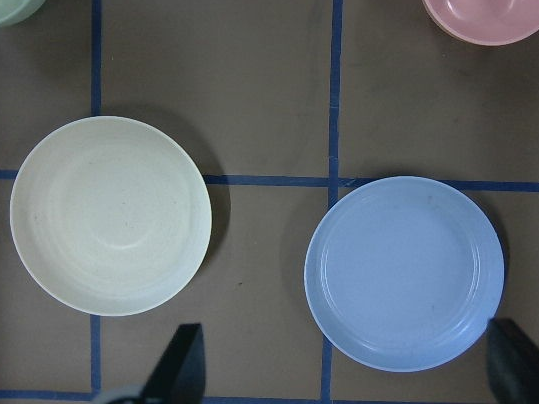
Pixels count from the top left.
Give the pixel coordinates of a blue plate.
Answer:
(x=405, y=272)
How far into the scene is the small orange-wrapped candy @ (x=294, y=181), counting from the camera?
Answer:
not in frame
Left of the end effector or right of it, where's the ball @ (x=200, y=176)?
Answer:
not in frame
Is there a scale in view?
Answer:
no
